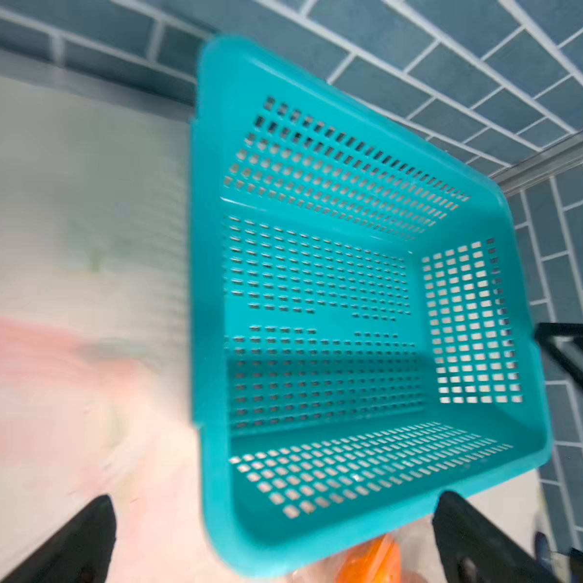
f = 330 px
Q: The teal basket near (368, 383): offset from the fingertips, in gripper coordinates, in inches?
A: 4 in to the right, 5 in down, 8 in forward
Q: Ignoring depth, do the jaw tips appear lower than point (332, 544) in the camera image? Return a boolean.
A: False
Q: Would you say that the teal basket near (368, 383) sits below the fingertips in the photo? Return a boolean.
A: False
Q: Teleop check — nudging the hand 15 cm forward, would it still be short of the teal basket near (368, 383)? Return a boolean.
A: True
